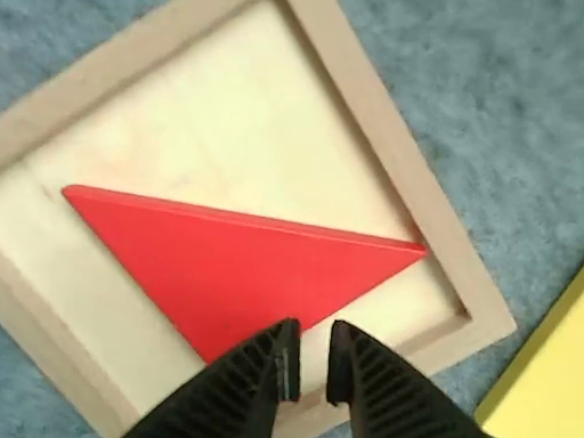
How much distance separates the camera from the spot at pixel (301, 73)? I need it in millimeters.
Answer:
132 mm
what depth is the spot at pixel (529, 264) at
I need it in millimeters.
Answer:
143 mm
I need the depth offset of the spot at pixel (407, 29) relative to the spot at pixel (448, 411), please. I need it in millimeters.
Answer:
41 mm
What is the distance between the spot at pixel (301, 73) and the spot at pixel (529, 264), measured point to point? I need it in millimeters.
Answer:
83 mm
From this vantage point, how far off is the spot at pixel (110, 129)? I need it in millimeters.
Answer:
139 mm
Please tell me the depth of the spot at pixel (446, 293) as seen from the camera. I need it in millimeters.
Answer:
145 mm
